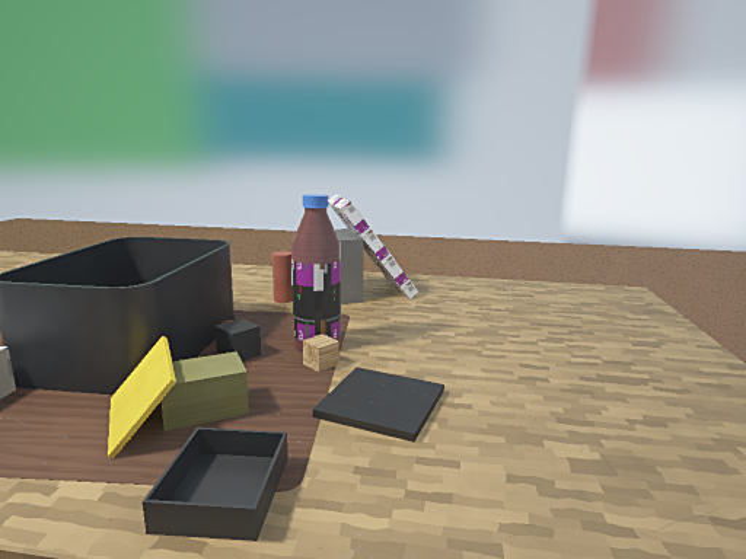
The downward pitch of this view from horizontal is 15 degrees.
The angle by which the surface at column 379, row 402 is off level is 0 degrees.
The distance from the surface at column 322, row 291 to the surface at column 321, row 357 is 7.7 cm.
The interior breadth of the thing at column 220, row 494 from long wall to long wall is 6.8 cm.
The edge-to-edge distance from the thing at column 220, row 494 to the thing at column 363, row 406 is 6.3 cm.
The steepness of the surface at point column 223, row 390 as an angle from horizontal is 90 degrees.
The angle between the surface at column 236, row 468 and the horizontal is 0 degrees.
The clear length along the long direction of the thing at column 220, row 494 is 8.2 cm.
